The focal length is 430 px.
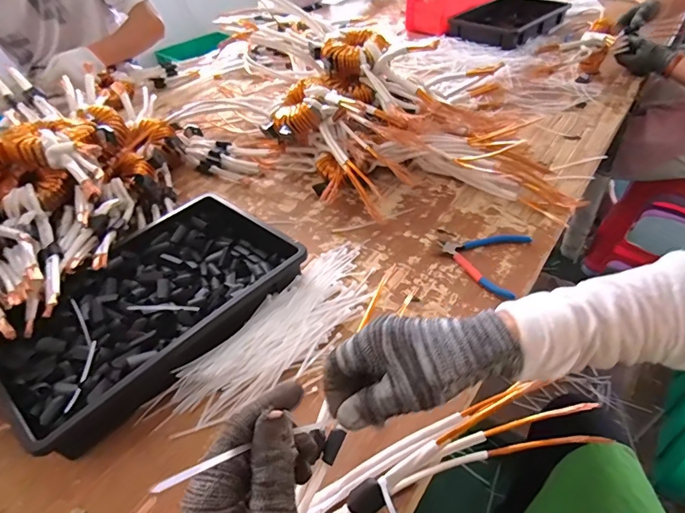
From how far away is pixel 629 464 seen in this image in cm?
56.7

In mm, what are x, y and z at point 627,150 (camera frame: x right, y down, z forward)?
(816, -304, 1186)

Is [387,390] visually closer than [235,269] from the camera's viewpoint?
Yes

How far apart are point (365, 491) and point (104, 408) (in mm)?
306

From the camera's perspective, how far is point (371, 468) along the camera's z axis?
43.7cm

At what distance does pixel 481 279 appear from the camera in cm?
61.1

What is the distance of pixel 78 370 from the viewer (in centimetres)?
52.2

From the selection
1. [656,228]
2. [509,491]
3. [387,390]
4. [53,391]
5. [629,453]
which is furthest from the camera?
[656,228]

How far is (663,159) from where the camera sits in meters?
1.18

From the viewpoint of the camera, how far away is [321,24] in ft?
2.88

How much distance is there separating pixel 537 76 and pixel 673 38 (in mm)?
503

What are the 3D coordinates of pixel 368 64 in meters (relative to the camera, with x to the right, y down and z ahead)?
(0.049, -0.348, 0.782)

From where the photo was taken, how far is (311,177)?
2.842ft

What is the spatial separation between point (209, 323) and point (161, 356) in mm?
65

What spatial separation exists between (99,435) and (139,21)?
117.5 centimetres

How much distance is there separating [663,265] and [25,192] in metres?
0.78

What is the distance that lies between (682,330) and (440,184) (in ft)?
1.83

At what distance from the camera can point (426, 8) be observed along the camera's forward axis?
138.9cm

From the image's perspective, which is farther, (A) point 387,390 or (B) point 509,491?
(B) point 509,491

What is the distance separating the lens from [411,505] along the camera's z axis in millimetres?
419

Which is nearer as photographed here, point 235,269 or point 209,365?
point 209,365

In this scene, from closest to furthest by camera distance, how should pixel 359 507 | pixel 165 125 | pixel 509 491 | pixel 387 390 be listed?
pixel 387 390 → pixel 359 507 → pixel 165 125 → pixel 509 491

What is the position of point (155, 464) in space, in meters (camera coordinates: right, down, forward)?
(-0.201, 0.225, 0.479)
